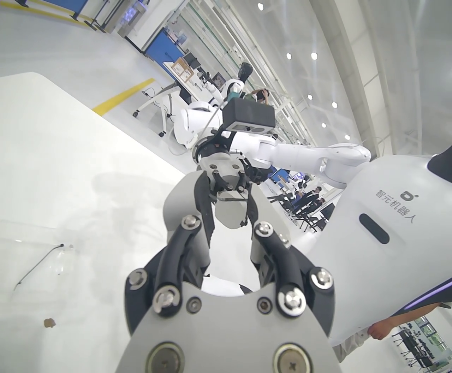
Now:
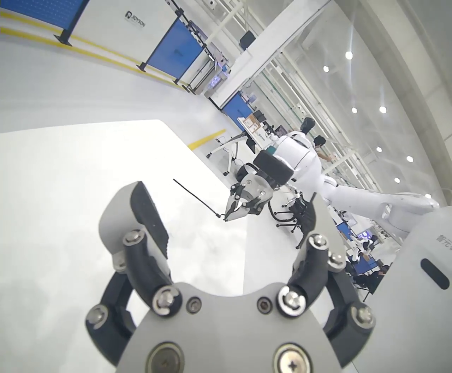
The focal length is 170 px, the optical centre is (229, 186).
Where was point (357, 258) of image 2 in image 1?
[294, 196]
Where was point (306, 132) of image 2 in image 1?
[244, 80]
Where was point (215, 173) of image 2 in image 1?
[149, 135]
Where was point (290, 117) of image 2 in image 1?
[227, 62]
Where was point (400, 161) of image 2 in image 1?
[327, 107]
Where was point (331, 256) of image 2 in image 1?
on the gripper
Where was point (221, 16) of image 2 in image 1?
out of view
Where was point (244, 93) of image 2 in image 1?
[172, 31]
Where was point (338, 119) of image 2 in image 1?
[274, 65]
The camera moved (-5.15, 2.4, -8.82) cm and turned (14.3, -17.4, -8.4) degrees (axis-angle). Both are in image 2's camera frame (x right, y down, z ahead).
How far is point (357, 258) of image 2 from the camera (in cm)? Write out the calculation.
Match in image 1: (294, 196)
Lens distortion: too large to triangulate
Depth by eye ≈ 416.9 cm
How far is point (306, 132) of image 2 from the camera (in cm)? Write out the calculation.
Match in image 1: (244, 80)
Lens distortion: small
Corrected for the turn = (244, 80) rotated by (-14.3, 17.4, 8.4) degrees = (307, 133)
Shift in x = 307 − 306 = 1 px, too small to triangulate
Depth by eye ≈ 268.1 cm
